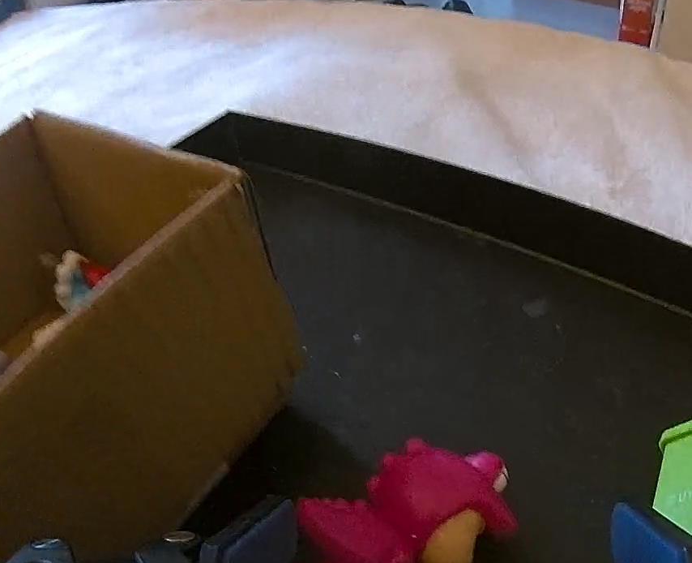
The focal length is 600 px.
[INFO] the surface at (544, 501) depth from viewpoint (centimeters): 18.1
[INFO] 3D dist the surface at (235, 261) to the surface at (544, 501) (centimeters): 12.4
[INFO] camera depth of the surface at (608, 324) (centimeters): 23.3
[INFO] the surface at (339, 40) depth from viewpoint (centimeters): 57.1
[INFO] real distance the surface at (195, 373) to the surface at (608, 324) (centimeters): 16.6
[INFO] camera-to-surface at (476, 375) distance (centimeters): 22.4
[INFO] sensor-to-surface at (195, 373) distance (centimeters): 16.4
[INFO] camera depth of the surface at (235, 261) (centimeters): 16.6
